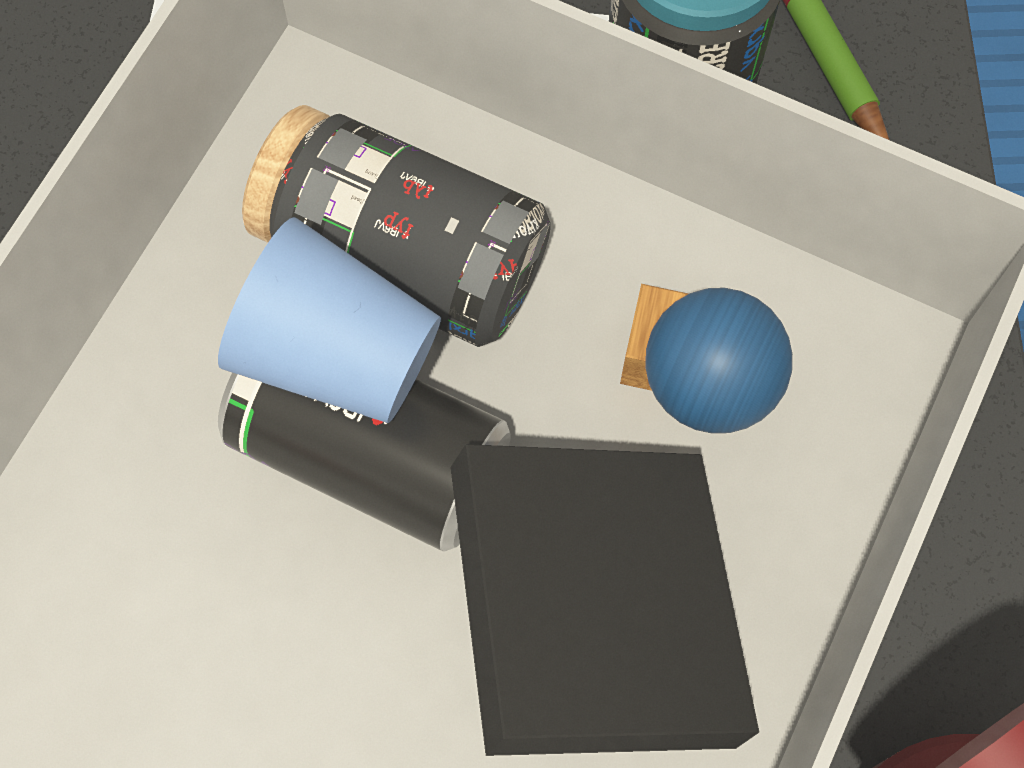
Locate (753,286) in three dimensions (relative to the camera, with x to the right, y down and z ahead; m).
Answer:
(0.122, -0.049, 0.799)

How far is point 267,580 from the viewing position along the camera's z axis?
0.745 metres

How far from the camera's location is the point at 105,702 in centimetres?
72.5

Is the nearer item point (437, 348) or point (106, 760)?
point (106, 760)

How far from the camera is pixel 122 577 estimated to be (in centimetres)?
74.5

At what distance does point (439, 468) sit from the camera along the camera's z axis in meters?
0.697

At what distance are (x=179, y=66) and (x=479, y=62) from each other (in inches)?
5.80

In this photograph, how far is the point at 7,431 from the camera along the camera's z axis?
74.8 centimetres

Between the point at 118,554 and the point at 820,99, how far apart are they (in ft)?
1.407

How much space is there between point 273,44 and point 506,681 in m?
0.390

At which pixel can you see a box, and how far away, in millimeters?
(598, 602), 658 millimeters

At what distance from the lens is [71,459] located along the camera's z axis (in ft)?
2.511

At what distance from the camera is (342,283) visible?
662mm

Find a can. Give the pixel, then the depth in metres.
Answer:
(364,450), 0.702 metres

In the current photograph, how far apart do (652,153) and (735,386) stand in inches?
6.42

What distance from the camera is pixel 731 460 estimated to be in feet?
2.516

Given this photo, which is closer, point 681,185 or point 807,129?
point 807,129

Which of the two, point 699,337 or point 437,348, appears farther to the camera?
point 437,348

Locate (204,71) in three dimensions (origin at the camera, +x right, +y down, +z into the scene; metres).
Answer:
(-0.151, -0.153, 0.779)
